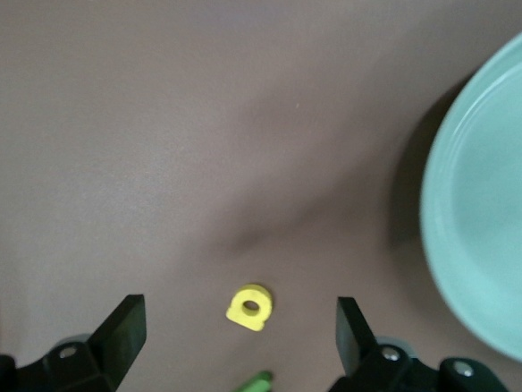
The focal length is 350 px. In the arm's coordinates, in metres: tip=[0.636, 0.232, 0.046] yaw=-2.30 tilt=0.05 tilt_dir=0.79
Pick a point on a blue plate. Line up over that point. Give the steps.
Blue plate: at (485, 194)
Going straight down, the gripper lands at: (253, 266)
Offset right in the picture ~ 0.136 m
Offset up in the picture ~ 0.046 m
Picture right, in the arm's axes = (cos(yaw), sin(yaw)) = (cos(-2.30), sin(-2.30)) = (-0.666, -0.746)
Picture up, in the arm's axes = (-sin(yaw), cos(yaw)) = (0.746, -0.666)
Move = offset right * picture right + offset up * picture up = 0.136 * (-0.666, -0.746) + 0.046 * (0.746, -0.666) = (-0.056, -0.132) m
New position = tip + move = (0.636, 0.232) + (-0.056, -0.132) = (0.580, 0.100) m
Length of the move = sqrt((-0.056)**2 + (-0.132)**2) = 0.143 m
Lined up before moving (within 0.02 m)? 0.143 >= 0.02, so no
